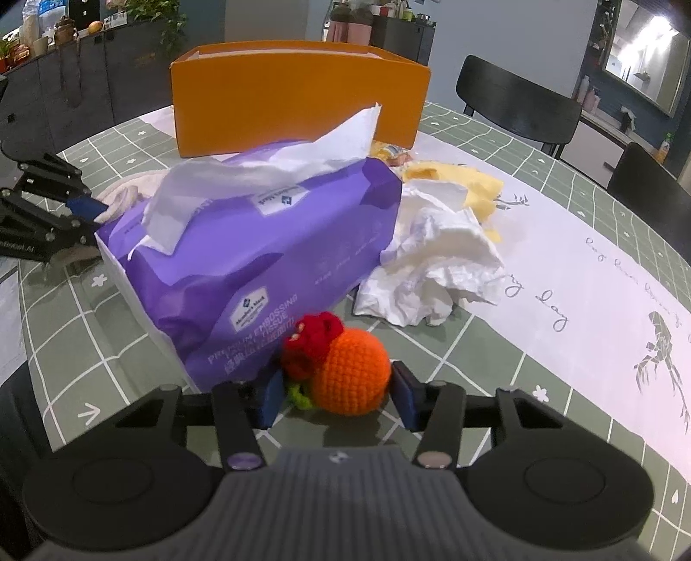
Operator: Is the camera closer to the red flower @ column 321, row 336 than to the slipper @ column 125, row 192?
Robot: Yes
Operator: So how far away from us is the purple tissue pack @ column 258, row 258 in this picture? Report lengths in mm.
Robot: 118 millimeters
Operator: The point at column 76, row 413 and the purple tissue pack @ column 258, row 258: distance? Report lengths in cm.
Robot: 14.1 centimeters
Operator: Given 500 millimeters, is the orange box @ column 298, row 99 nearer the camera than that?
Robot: Yes
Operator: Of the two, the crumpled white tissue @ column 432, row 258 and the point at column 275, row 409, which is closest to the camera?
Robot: The point at column 275, row 409
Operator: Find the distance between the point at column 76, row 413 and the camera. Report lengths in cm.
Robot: 12.5 centimeters
